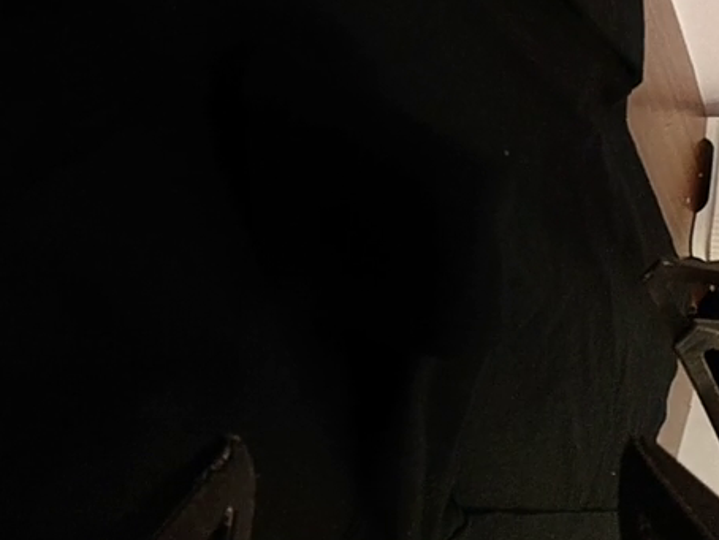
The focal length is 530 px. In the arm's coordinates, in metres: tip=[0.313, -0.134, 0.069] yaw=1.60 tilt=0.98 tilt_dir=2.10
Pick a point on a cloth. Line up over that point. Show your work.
Cloth: at (385, 113)
Spot straight below the gripper: (252, 387)
Offset right in the picture ≈ 0.049 m
Offset up in the picture ≈ 0.077 m
Picture right, in the arm's axes = (cos(yaw), sin(yaw)) = (cos(1.60), sin(1.60)) = (-0.029, 1.000)
Picture up, in the arm's axes = (-sin(yaw), cos(yaw)) = (-1.000, -0.029)
Move = offset right · picture right + offset up · picture up = 0.049 · (-0.029, 1.000) + 0.077 · (-1.000, -0.029) = (-0.078, 0.047) m
New position = tip + move = (0.313, -0.134) + (-0.078, 0.047) = (0.235, -0.087) m
Length of the move = √((-0.078)² + 0.047²) = 0.091 m
Lined up before the move (within 0.02 m)? 0.091 ≥ 0.02, so no
